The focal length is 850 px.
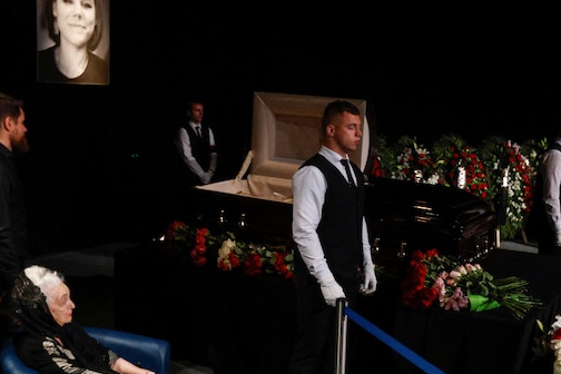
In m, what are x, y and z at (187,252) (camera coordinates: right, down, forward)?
(-0.54, 0.38, 4.99)

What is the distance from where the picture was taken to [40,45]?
7.33 meters

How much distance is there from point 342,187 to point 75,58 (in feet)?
15.2

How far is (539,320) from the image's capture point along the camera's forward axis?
3995 mm

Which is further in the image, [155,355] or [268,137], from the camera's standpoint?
[268,137]

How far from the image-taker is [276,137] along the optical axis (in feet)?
17.0

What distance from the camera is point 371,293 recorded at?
4049 millimetres

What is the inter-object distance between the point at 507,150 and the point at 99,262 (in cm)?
408

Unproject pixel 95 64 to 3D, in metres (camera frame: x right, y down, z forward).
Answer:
(-1.68, -1.11, 7.91)

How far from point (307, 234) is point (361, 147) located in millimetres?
1024

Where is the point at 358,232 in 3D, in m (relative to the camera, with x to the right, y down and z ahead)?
(0.36, 0.20, 3.83)

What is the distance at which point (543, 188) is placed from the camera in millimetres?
5544

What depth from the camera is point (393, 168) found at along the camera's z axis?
7.90 meters

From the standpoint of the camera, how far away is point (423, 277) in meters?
3.93

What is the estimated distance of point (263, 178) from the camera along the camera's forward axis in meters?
5.25

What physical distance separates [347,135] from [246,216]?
1401 mm

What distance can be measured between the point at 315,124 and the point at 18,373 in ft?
7.93

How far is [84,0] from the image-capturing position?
772cm

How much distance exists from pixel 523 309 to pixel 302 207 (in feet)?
3.92

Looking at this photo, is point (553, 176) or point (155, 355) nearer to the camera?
point (155, 355)
